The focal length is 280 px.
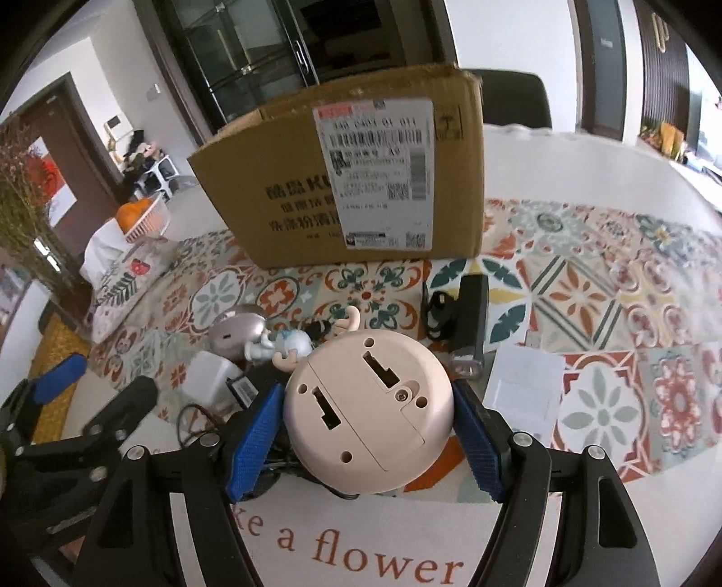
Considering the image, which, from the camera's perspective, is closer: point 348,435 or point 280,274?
point 348,435

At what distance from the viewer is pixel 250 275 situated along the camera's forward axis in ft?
0.97

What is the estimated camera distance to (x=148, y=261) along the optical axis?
0.35 metres

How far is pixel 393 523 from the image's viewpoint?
0.417 feet

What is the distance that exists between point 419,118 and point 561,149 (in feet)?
1.30

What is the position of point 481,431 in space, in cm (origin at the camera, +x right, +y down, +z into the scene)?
(3.7, 3.9, 7.8)

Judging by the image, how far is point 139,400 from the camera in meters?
0.10

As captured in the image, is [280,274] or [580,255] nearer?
[580,255]

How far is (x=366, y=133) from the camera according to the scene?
14.7 centimetres

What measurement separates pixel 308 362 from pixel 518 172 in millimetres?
363

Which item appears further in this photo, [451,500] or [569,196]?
[569,196]

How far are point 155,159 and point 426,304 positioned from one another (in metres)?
2.07

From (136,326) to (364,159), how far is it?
393mm

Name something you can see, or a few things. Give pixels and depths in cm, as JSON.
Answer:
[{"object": "white card", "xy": [523, 393], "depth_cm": 13.8}, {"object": "black flashlight", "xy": [469, 325], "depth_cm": 16.2}]

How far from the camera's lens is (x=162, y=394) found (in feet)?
0.74

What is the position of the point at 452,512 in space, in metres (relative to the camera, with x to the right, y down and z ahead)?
(0.050, 0.115, 0.123)

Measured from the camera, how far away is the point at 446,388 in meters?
0.10

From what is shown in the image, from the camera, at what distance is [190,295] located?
30.5cm
